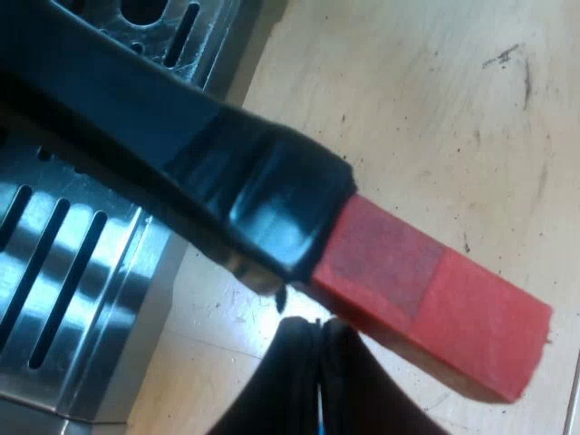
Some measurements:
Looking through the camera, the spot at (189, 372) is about 27.4 centimetres away.
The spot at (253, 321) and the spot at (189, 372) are 4.0 centimetres apart.
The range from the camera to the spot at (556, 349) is 31.3 centimetres.
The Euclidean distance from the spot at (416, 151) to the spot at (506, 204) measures 6.2 centimetres.
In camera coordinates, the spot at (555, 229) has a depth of 33.2 centimetres.
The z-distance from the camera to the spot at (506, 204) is 33.0 centimetres.
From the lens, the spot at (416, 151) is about 32.8 centimetres away.
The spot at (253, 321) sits 28.6 centimetres from the camera.
